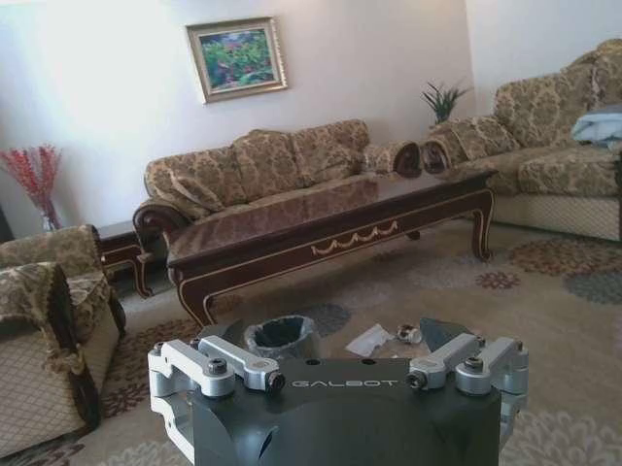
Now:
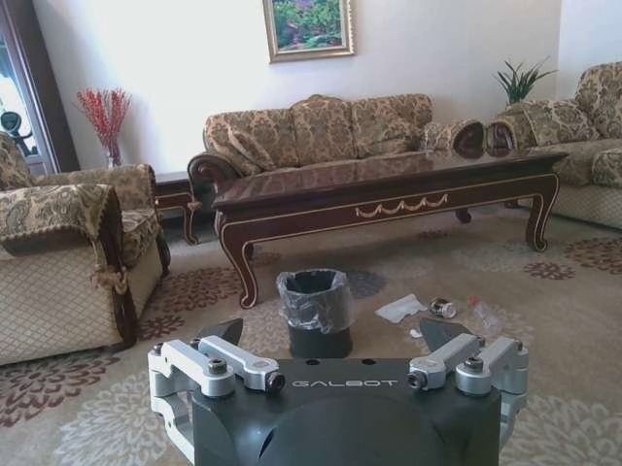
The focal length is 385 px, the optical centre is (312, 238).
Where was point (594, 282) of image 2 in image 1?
[538, 286]
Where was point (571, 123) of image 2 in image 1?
[495, 137]
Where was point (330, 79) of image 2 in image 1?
[267, 113]
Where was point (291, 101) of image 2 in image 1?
[230, 138]
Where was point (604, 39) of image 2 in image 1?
[508, 57]
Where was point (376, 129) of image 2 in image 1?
[319, 158]
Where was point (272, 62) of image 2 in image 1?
[207, 102]
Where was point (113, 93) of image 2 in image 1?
[41, 149]
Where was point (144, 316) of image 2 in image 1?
[105, 390]
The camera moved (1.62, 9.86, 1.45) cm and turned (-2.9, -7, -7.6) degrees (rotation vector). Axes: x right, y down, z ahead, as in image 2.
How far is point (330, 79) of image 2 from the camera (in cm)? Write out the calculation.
Match in image 1: (267, 113)
Lens distortion: small
With the camera's turn undone = (267, 113) rotated by (2.9, 7, 7.6) degrees = (332, 90)
Parallax in y = 90 - 79 = 11 px
Pixels from centre = 90 - 238 = -148 px
Depth = (focal length × move down - pixels from centre × move ahead) / parallax = (385 × 9.86 - (-148) × 1.45) / 11 = (3796.1 - (-214.6)) / 11 = 4010.7 / 11 = 364.6 cm
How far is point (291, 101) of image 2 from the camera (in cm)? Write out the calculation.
Match in image 1: (230, 138)
Lens distortion: small
With the camera's turn undone = (230, 138) rotated by (2.9, 7, 7.6) degrees = (292, 112)
Parallax in y = 112 - 101 = 11 px
Pixels from centre = 112 - 238 = -126 px
Depth = (focal length × move down - pixels from centre × move ahead) / parallax = (385 × 9.86 - (-126) × 1.45) / 11 = (3796.1 - (-182.7)) / 11 = 3978.8 / 11 = 361.7 cm
